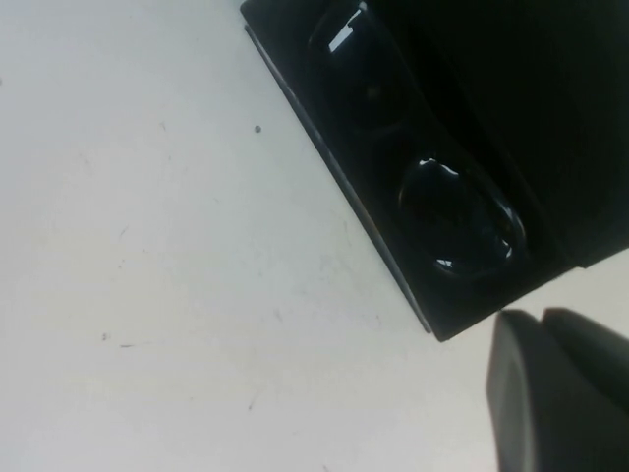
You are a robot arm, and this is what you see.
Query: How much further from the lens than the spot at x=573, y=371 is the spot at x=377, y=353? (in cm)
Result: 19.1 centimeters
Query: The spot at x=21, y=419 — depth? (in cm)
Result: 29.8 centimeters
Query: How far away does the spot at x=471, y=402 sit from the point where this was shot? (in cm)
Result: 27.9 centimeters
